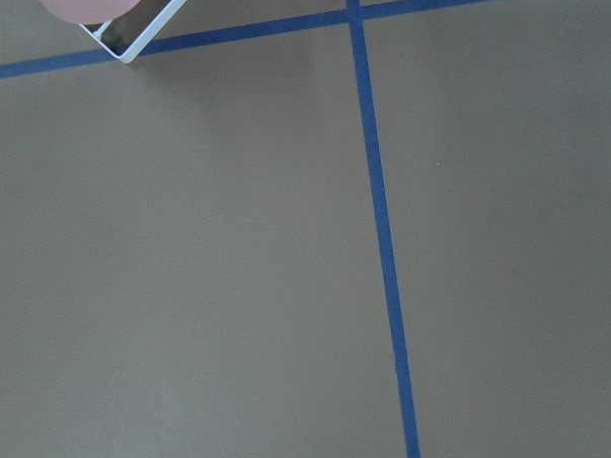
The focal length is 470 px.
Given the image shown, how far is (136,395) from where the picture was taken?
0.36 metres

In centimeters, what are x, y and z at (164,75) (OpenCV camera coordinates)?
(-10.3, -11.2, 34.4)

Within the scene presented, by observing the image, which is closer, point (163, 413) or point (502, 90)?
point (502, 90)

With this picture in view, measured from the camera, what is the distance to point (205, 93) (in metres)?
0.34

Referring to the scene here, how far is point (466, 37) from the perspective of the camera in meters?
0.34

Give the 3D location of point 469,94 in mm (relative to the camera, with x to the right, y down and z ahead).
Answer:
(118, -97, 340)

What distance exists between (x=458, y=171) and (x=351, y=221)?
86 millimetres

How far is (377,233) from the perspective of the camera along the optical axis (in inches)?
13.72

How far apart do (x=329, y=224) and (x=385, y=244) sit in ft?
0.14

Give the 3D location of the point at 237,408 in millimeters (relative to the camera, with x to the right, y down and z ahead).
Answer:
(-52, 138, 361)

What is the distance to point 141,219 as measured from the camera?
1.155 feet

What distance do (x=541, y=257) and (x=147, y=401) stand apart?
1.035 feet

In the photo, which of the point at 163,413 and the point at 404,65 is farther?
the point at 163,413

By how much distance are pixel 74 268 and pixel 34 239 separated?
1.45 inches

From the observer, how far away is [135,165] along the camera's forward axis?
1.145 ft

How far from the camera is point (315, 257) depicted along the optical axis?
0.35 meters

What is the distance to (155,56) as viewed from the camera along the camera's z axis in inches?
13.49

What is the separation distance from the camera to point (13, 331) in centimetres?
36.1

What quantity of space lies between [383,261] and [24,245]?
271mm

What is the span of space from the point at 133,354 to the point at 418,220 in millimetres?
238
